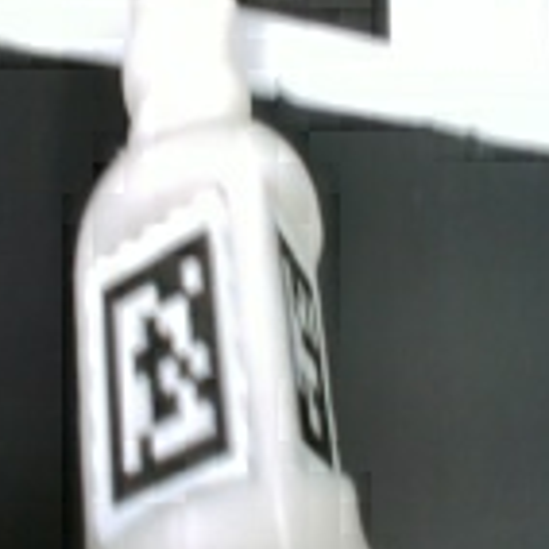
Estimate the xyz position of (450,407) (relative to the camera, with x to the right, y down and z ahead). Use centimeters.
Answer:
(4.2, 1.8, 14.7)

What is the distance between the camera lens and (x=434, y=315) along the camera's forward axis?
0.15 meters

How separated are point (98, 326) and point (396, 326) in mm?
77

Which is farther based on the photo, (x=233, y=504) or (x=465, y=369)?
(x=465, y=369)

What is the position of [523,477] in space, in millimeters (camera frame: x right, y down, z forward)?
(60, 28, 149)

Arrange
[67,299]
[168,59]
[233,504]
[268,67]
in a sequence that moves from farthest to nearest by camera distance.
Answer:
[268,67] > [67,299] > [168,59] > [233,504]

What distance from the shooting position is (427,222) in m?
0.15

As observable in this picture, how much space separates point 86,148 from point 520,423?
0.356 ft

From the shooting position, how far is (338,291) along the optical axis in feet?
0.47

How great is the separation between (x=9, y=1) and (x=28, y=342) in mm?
43

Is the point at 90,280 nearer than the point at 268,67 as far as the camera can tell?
Yes

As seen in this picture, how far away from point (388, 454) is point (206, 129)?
0.236ft

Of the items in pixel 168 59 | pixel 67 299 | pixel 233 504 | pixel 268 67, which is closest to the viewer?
pixel 233 504

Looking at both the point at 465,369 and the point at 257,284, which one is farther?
the point at 465,369

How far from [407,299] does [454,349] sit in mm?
13

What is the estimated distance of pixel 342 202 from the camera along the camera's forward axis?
14.7cm

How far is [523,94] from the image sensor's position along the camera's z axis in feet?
0.55

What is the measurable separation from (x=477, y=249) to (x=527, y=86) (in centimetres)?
3.2

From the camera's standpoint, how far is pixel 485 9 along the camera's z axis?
16.7 cm

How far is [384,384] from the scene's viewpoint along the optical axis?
0.14 m

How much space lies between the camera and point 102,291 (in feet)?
0.31

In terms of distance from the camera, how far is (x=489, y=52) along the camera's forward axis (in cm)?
16.6

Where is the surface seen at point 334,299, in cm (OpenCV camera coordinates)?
(1.4, 0.3, 14.2)
